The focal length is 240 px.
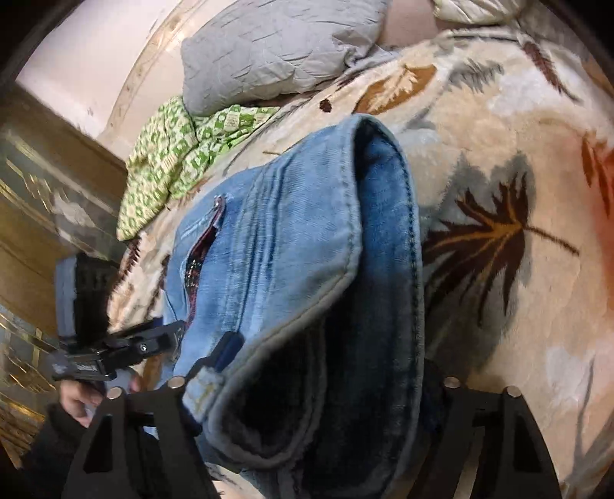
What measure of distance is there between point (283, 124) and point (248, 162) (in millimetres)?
95

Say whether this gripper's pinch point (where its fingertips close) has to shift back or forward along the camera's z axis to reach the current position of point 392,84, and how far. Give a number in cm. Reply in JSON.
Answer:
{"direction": "forward", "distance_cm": 10.0}

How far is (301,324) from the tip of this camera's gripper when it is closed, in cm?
5.6

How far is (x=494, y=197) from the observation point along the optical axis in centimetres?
10.8

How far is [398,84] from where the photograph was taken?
22.3cm

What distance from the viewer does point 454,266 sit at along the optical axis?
10.8cm

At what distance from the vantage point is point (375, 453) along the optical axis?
74 mm

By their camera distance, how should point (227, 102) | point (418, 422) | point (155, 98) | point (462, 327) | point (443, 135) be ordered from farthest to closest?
point (155, 98), point (227, 102), point (443, 135), point (462, 327), point (418, 422)

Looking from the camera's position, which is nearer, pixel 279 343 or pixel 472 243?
pixel 279 343

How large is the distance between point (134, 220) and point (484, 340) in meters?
0.846

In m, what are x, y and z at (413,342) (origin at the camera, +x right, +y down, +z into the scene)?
(0.040, 0.028, 0.083)

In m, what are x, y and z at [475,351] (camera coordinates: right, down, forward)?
(0.075, 0.037, 0.084)

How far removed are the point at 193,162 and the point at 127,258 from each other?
0.386m

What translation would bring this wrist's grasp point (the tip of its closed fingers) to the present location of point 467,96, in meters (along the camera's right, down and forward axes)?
(0.147, -0.200, 0.009)

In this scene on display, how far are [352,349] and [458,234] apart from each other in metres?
0.087

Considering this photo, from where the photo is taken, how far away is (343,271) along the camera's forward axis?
3.17 inches

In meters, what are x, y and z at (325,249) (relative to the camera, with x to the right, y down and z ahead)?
(0.006, -0.008, 0.086)

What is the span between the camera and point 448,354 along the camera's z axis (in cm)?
9.1

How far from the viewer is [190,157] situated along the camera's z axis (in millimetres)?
482

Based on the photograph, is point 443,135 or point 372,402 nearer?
point 372,402

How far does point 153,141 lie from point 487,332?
890 millimetres

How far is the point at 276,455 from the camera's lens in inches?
2.64

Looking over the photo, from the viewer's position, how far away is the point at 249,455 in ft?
0.198

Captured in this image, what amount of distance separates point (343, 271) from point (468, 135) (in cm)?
15.8

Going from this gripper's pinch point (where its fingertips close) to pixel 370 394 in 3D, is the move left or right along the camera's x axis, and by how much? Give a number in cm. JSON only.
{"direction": "right", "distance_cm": 2.3}

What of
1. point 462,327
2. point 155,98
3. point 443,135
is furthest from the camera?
point 155,98

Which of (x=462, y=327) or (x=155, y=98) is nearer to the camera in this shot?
(x=462, y=327)
